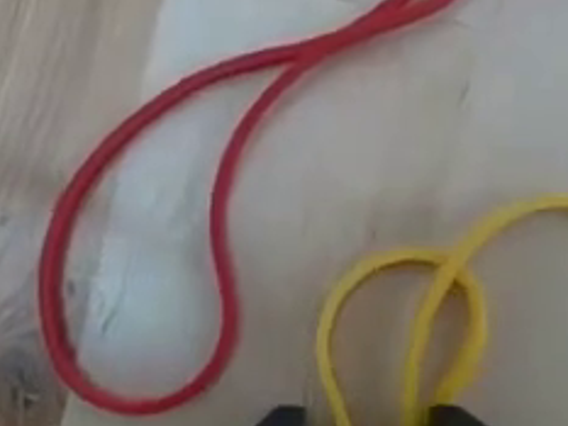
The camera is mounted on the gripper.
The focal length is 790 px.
the spot at (x=564, y=290) observed depth = 10.2 centimetres.
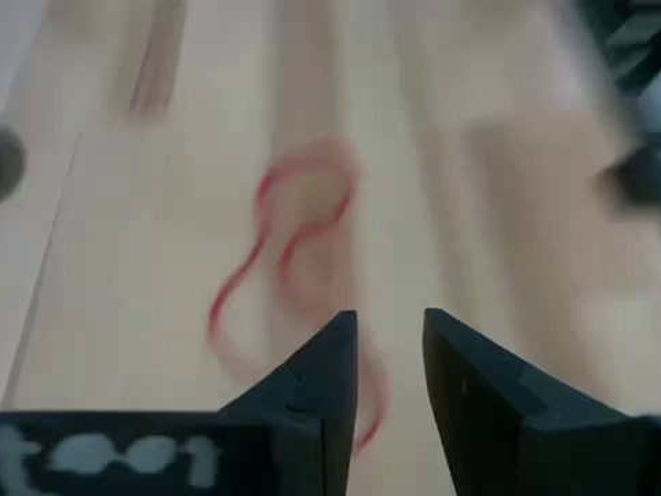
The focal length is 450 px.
the spot at (x=445, y=389) observed depth = 8.4 centimetres.
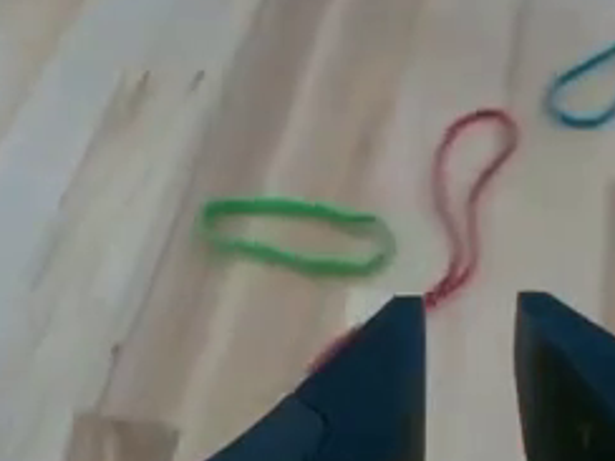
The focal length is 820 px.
the spot at (x=36, y=36) observed depth = 41.5 centimetres.
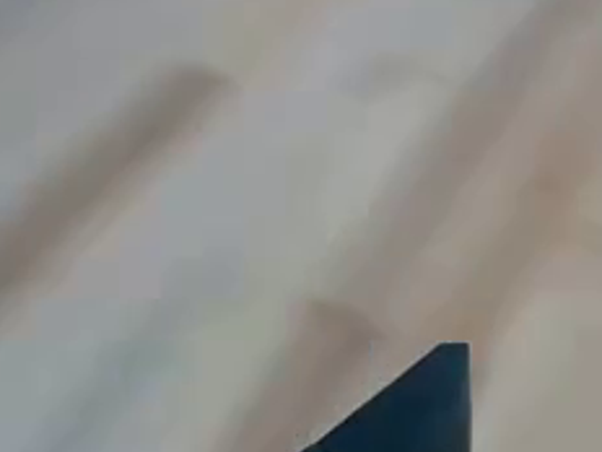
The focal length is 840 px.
the spot at (x=68, y=263) observed depth = 37.8 centimetres.
